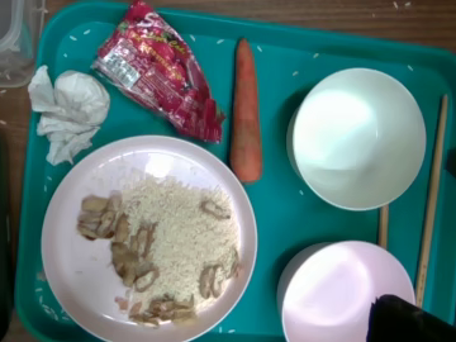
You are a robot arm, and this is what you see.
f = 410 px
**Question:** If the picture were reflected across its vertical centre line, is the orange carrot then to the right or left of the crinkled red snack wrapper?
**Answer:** left

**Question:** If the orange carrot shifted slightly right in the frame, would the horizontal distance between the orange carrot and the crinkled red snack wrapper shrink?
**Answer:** no

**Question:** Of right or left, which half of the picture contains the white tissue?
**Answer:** left

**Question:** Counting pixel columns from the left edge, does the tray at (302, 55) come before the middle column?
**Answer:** no

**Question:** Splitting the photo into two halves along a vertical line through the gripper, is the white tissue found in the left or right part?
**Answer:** left

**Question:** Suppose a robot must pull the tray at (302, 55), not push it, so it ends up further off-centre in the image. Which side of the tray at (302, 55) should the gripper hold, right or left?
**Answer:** right

